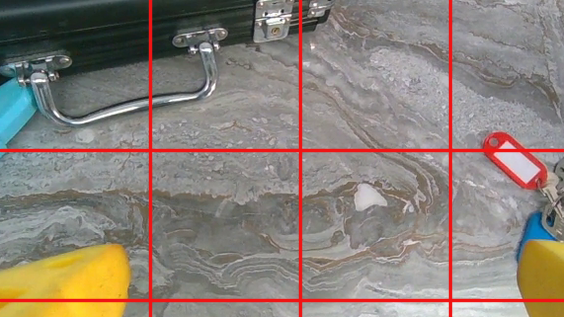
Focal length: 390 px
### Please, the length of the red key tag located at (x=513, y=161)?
0.052 metres

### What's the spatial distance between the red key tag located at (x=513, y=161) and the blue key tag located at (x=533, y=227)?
0.048 metres

